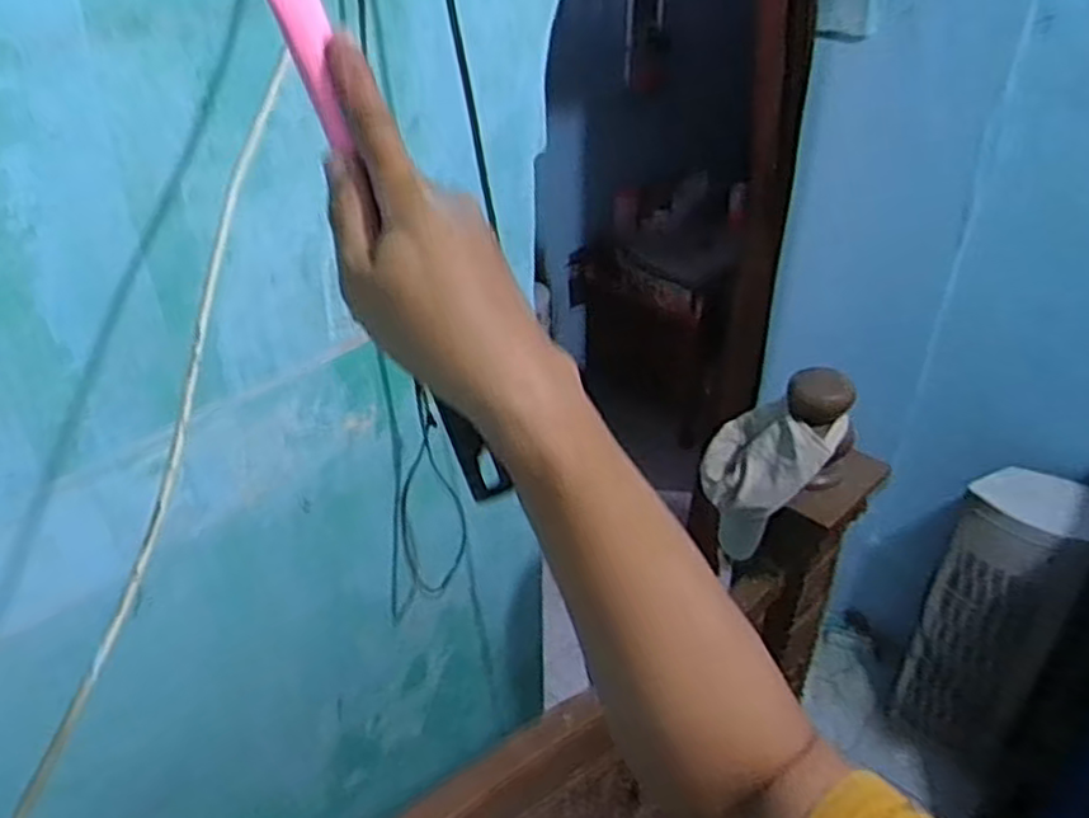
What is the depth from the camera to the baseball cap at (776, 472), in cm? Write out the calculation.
Edges: (846, 415), (729, 559)
Actual span across the line of sight ≈ 25.7 cm
Span in pixels = √((846 − 729)² + (559 − 415)²) = 186 px
Focal length ≈ 840 px
Depth = focal length × actual span ÷ span in pixels = 840 × 25.7 ÷ 186 = 116.1 cm
